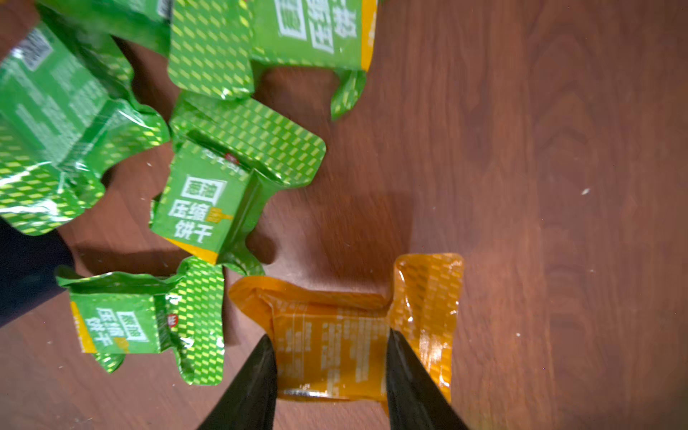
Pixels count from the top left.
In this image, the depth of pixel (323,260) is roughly 125 mm.
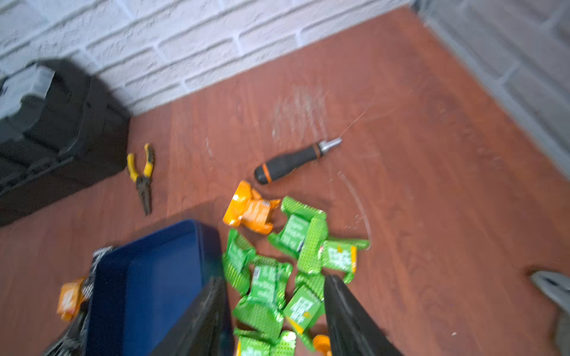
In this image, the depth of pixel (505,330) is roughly 217 mm.
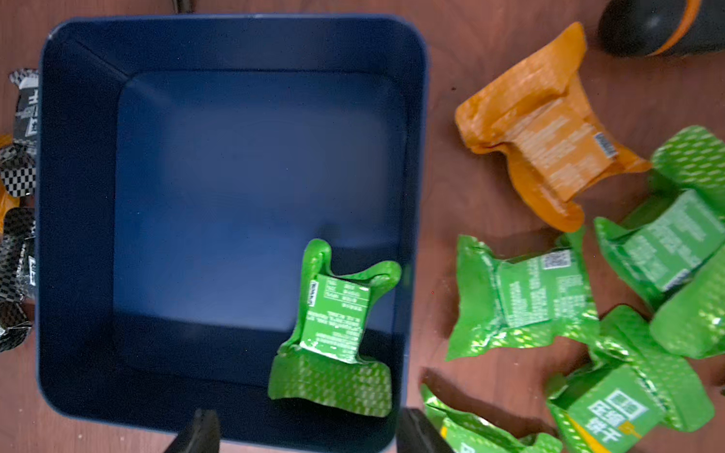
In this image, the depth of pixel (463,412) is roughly 204 mm.
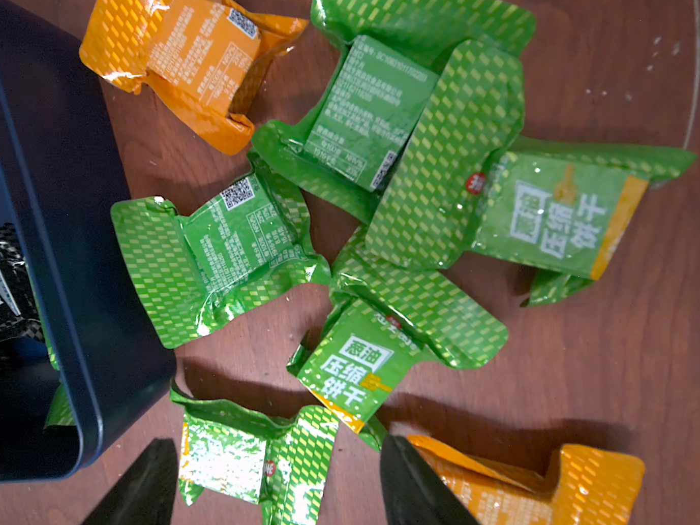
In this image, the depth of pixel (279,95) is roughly 140 mm.
